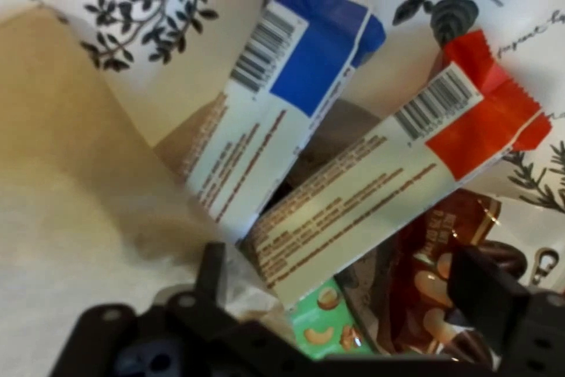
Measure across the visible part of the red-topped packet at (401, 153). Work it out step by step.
Real size: about 10.8 cm
Edges: (252, 251), (513, 81)
Apparent size = sqrt((513 - 252)^2 + (251 - 81)^2) = 311 px
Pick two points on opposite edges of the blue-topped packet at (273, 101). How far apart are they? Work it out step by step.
Real size: about 3.4 cm
Edges: (232, 72), (313, 130)
Apparent size = sqrt((313 - 232)^2 + (130 - 72)^2) = 100 px
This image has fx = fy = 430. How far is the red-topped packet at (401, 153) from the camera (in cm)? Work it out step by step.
Depth = focal length * real size / apparent size = 430 * 10.8 / 311 = 14.9 cm
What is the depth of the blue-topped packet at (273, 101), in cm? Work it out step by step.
Depth = focal length * real size / apparent size = 430 * 3.4 / 100 = 14.6 cm
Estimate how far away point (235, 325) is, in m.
0.10
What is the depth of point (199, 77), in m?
0.16
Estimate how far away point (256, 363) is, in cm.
8.5
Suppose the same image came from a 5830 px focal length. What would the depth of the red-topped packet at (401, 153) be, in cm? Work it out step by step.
Depth = focal length * real size / apparent size = 5830 * 10.8 / 311 = 202.5 cm
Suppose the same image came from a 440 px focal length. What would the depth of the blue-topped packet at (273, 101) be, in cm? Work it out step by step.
Depth = focal length * real size / apparent size = 440 * 3.4 / 100 = 15.0 cm
